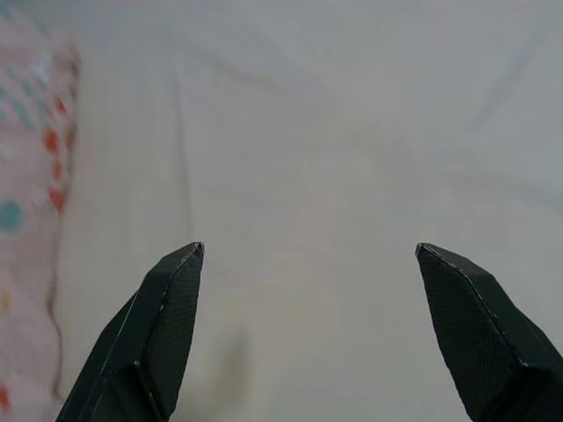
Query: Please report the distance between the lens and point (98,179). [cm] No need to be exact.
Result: I'd estimate 40 cm.
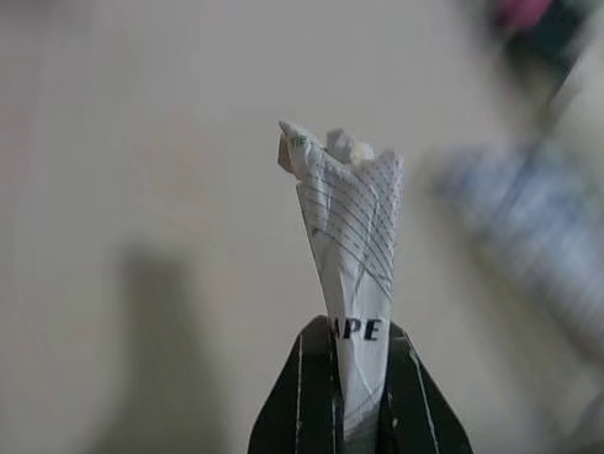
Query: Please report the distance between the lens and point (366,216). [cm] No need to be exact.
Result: I'd estimate 9 cm.
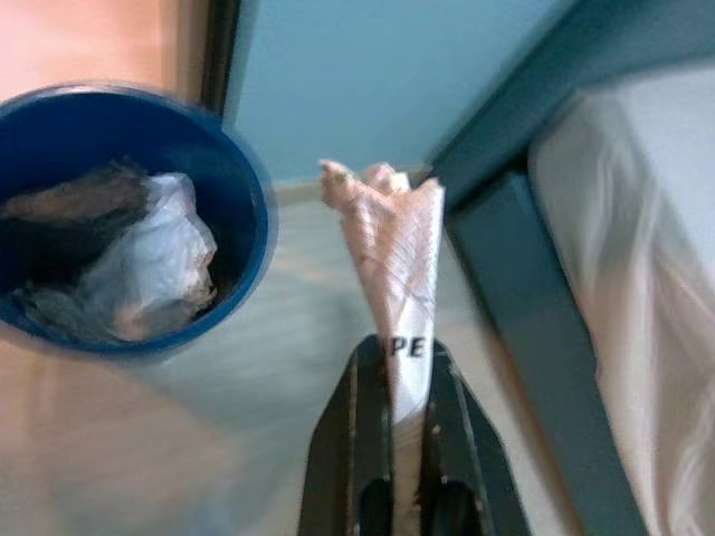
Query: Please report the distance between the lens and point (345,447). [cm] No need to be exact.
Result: I'd estimate 7 cm.
